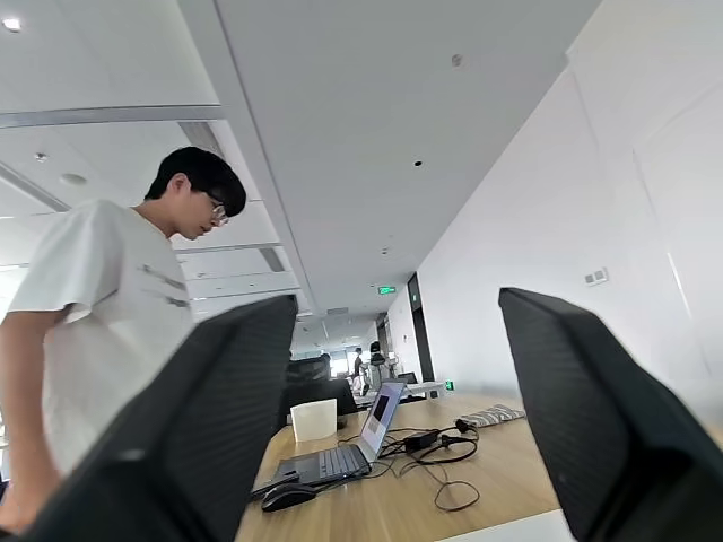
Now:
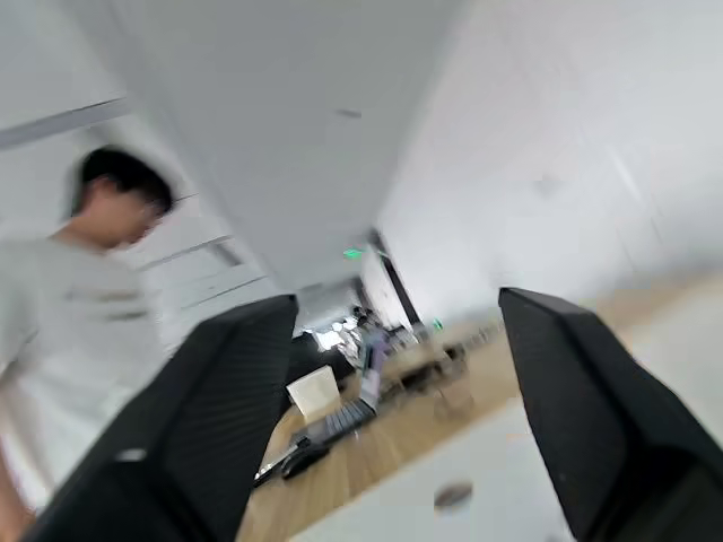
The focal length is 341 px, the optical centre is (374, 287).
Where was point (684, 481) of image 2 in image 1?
on the gripper
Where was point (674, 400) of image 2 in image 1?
on the gripper
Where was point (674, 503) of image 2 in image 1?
on the gripper
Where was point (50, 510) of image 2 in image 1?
on the gripper
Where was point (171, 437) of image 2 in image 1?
on the gripper
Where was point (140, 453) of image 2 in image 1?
on the gripper
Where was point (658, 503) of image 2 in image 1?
on the gripper
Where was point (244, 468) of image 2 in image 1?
on the gripper
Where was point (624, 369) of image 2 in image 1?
on the gripper
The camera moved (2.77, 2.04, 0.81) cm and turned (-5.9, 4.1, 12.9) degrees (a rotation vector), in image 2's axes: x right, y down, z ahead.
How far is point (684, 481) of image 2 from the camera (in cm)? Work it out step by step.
Match in image 1: it moves with the camera, so can't triangulate
Depth by eye ≈ 5.6 cm
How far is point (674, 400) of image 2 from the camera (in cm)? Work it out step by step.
Match in image 1: it moves with the camera, so can't triangulate
Depth by eye ≈ 6.5 cm
